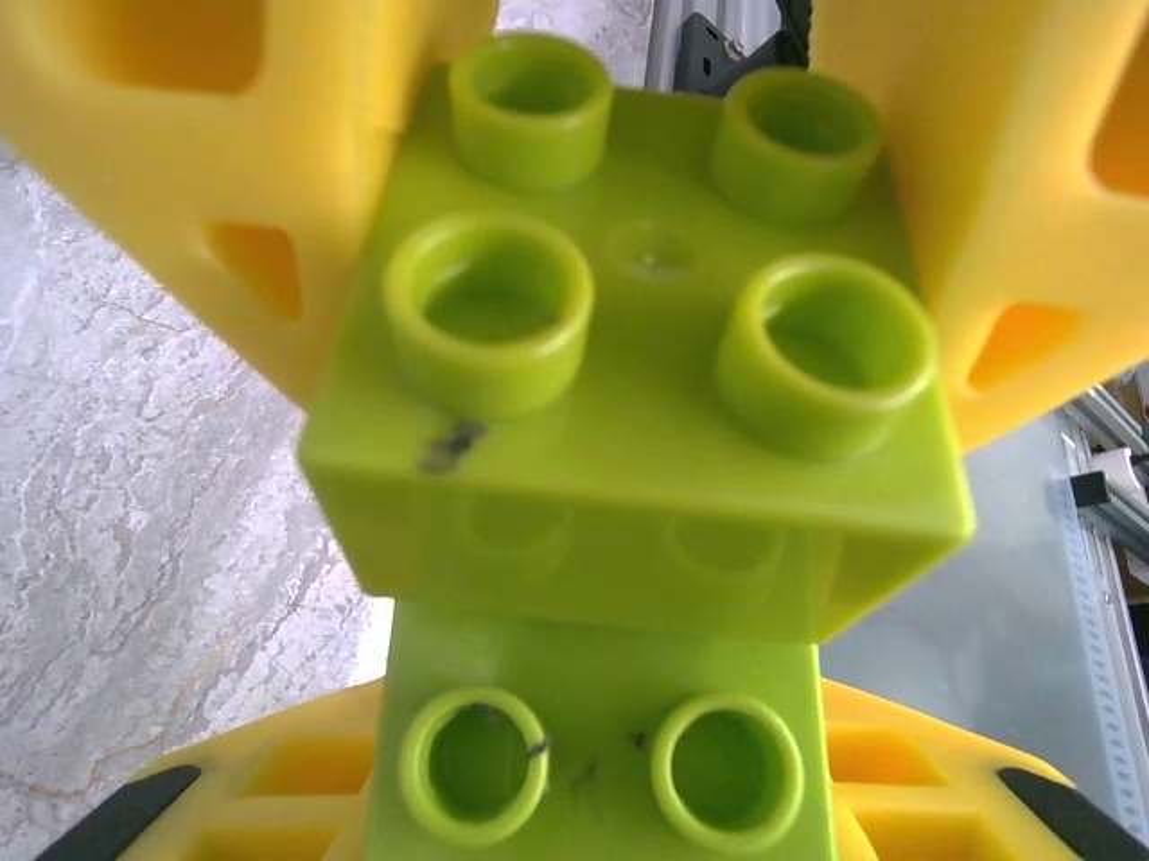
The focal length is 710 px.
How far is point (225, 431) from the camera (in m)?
0.19
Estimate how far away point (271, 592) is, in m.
0.19
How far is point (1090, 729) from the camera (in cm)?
49.1
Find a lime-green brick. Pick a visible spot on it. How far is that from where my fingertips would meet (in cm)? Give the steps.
Where the fingertips would meet: at (593, 696), depth ~ 9.3 cm
Lime-green brick: at (632, 395), depth ~ 3.8 cm
Ahead = object depth - fingertip depth = 3.8 - 9.3 = -5.5 cm
Right of the fingertips ~ 0.1 cm
Down from the fingertips ~ -3.7 cm
Total distance = sqrt(ahead**2 + right**2 + down**2) = sqrt((-5.5)**2 + 0.1**2 + (-3.7)**2) = 6.6 cm
